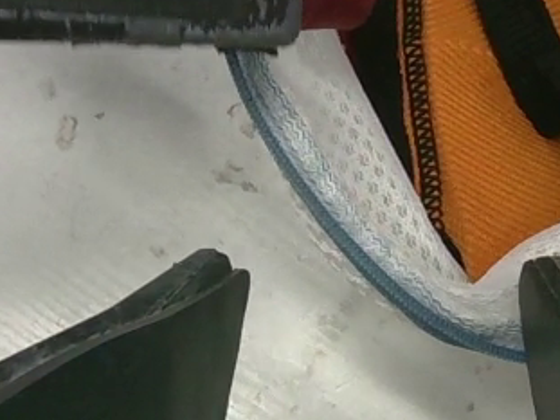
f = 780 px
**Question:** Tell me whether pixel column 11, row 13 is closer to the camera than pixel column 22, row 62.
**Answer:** yes

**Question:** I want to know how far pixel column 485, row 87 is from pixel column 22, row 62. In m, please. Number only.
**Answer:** 0.168

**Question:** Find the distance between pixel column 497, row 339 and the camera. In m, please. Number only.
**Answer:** 0.163

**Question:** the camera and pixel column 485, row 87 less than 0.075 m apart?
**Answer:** no

